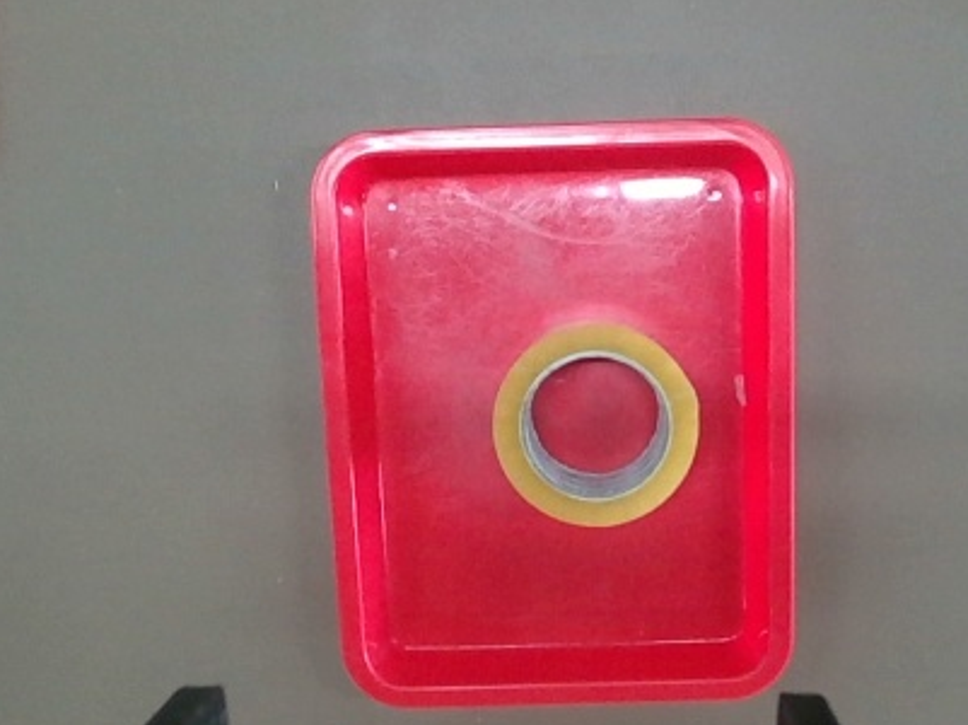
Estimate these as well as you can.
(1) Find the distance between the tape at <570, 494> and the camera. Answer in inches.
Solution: 20.4 inches
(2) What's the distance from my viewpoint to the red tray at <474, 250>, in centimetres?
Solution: 54.7 centimetres
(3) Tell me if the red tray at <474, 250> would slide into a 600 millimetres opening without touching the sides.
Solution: yes
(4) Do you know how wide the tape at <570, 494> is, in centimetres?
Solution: 11.4 centimetres
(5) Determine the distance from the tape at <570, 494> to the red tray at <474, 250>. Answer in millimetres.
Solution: 152 millimetres
